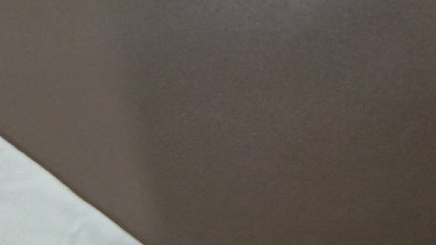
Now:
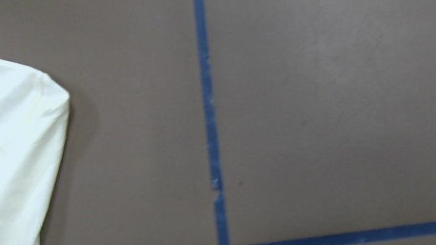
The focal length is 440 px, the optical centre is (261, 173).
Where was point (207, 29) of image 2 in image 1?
out of view
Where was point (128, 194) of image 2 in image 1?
out of view
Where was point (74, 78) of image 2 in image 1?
out of view
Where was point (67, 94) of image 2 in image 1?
out of view
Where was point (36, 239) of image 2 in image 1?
out of view
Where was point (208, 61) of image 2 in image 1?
out of view
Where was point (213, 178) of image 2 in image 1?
out of view
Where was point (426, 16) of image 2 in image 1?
out of view
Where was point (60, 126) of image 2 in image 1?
out of view
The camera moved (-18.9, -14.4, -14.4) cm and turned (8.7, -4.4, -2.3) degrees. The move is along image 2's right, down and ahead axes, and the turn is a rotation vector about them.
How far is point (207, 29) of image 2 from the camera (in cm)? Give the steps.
Same point in image 1: out of view, so can't triangulate
Depth by eye ≈ 40.3 cm
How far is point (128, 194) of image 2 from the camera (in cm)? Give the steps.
Same point in image 1: out of view, so can't triangulate
Depth by eye ≈ 39.0 cm
